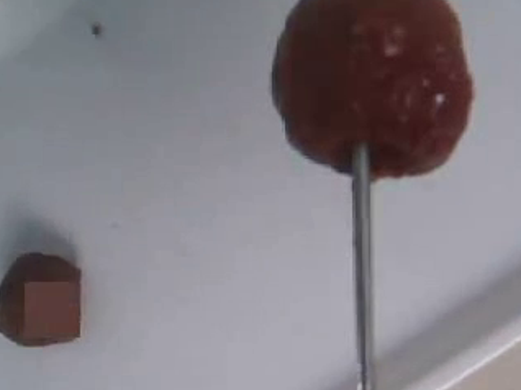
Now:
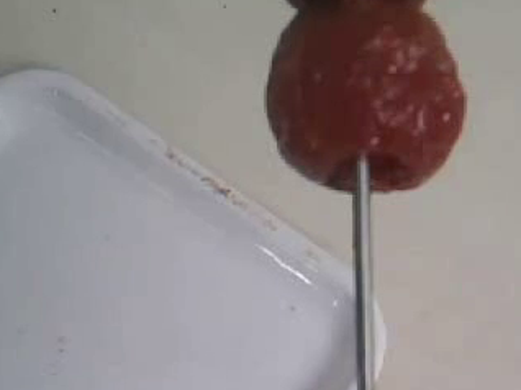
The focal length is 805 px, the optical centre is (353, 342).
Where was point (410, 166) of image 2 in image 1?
moved
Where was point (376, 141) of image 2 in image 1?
moved
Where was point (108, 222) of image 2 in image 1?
out of view
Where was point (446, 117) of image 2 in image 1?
moved
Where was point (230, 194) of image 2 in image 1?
out of view
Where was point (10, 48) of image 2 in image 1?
out of view
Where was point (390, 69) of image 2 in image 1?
moved
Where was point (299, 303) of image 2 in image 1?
out of view
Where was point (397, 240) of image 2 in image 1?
out of view
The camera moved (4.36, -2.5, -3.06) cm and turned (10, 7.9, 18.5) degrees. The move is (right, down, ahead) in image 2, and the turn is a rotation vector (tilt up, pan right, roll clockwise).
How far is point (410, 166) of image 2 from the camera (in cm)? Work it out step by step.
Match in image 1: it moved, so can't triangulate
Depth ≈ 10.6 cm
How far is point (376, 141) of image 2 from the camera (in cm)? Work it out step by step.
Match in image 1: it moved, so can't triangulate
Depth ≈ 10.3 cm
